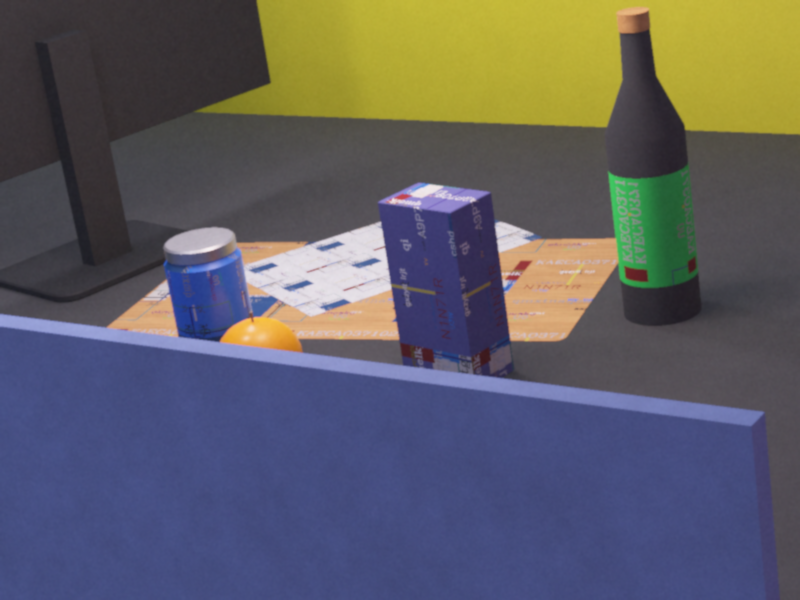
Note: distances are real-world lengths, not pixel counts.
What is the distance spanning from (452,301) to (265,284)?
43.2 cm

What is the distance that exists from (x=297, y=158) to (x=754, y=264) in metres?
0.813

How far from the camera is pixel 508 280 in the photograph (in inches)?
76.74

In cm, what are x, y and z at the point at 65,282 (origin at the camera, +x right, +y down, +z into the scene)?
(-38.7, -2.0, 212.5)

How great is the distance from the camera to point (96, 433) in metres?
1.419

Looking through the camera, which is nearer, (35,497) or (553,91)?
(35,497)

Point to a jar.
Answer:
[206, 283]

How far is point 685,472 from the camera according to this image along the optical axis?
44.18 inches

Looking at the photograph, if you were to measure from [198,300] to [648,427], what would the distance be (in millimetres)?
734

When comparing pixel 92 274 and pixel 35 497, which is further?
pixel 92 274

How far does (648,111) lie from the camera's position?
5.610ft

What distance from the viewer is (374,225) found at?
7.174ft

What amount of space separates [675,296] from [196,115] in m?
1.229

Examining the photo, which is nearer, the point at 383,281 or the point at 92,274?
the point at 383,281

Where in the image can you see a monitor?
(102, 97)

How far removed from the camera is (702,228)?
79.32 inches

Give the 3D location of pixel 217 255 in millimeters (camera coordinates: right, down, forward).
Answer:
(-175, -43, 1760)

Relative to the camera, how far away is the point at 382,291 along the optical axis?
197.2cm

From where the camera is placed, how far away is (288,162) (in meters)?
2.497
